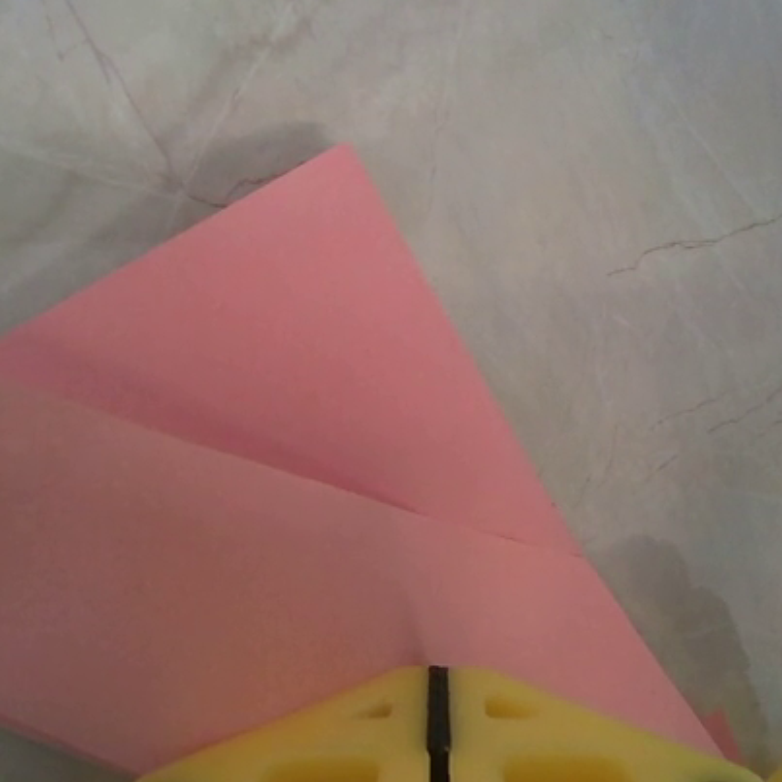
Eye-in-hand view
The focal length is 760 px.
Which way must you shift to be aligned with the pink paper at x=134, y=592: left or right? left
